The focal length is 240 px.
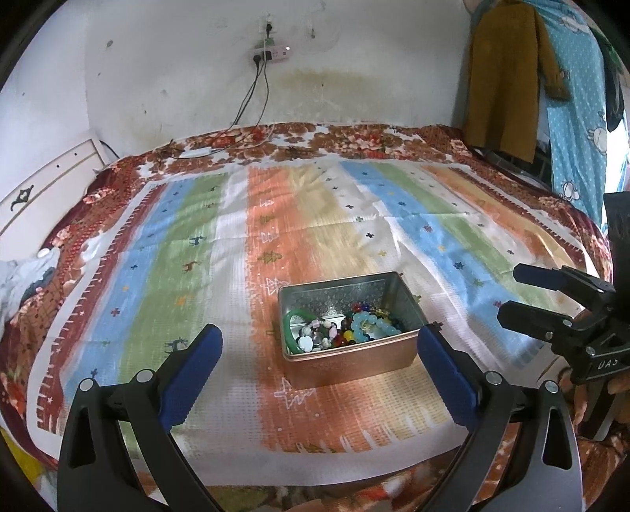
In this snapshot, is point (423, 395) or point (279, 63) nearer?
point (423, 395)

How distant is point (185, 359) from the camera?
0.076 meters

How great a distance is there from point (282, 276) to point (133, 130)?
3.840ft

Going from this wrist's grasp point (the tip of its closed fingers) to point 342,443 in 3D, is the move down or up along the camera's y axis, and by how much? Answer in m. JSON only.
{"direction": "down", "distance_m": 0.133}

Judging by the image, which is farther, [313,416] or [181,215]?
[181,215]

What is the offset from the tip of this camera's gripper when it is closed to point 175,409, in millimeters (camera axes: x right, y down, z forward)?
(-48, 16, -71)

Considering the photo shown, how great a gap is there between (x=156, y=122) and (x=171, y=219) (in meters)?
0.778

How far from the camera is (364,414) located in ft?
0.659

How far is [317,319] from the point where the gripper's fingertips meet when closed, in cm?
15.8

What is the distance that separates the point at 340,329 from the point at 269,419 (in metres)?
0.138

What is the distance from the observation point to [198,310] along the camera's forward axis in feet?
0.981

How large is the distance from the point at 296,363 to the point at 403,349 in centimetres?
10.4

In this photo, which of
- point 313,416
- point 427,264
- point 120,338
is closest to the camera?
point 313,416

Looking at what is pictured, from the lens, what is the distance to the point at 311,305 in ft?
0.921

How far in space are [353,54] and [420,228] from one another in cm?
99.7

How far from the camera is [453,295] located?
333mm

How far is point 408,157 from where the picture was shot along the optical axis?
3.059 ft

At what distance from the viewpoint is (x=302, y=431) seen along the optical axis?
0.611 ft

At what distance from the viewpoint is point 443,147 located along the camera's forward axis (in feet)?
3.350

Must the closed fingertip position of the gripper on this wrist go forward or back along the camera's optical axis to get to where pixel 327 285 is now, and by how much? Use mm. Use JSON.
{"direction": "forward", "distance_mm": 137}

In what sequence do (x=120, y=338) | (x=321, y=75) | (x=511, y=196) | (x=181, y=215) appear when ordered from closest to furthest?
(x=120, y=338) < (x=181, y=215) < (x=511, y=196) < (x=321, y=75)

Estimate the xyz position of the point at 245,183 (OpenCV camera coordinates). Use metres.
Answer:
(-0.209, -0.217, 0.644)

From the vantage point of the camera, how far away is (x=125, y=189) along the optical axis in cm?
64.7

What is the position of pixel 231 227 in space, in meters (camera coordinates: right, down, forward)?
(-0.181, -0.067, 0.473)

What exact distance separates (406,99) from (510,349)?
1302 mm

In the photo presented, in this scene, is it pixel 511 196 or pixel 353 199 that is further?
pixel 511 196

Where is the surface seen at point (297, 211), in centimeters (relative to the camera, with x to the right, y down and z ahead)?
(-4.8, -10.8, 52.7)
